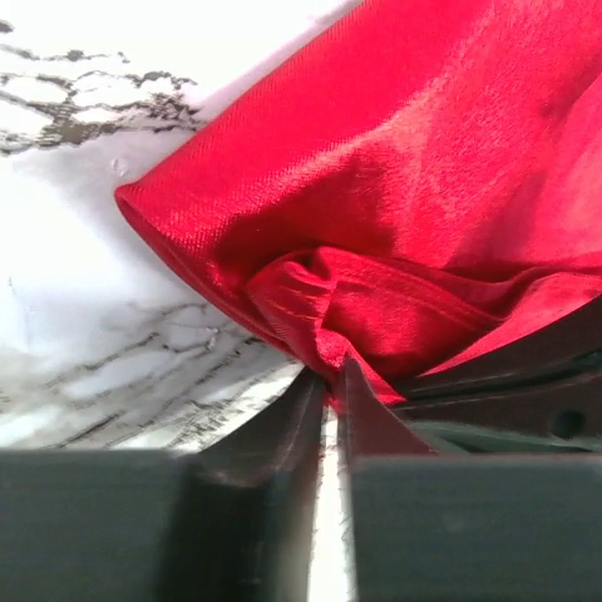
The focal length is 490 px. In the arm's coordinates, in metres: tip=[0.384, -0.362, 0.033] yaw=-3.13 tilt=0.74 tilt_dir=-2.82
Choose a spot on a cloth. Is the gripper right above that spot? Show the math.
Cloth: pixel (442, 178)
Spot straight below the gripper: (308, 347)
Offset right in the image ≈ 0.052 m
Offset up in the image ≈ 0.043 m
Image right, in the arm's axes = (cos(yaw), sin(yaw)) = (cos(-3.13), sin(-3.13)) = (-1.000, -0.012)
Image up, in the arm's axes = (-sin(yaw), cos(yaw)) = (0.012, -1.000)
Move = offset right × image right + offset up × image up = 0.052 × (-1.000, -0.012) + 0.043 × (0.012, -1.000) = (-0.051, -0.044) m
Goal = tip + move = (0.384, -0.362) + (-0.051, -0.044) = (0.333, -0.406) m
Distance to move = √((-0.051)² + (-0.044)²) = 0.067 m
Lined up (within 0.02 m)? 0.067 ≥ 0.02, so no
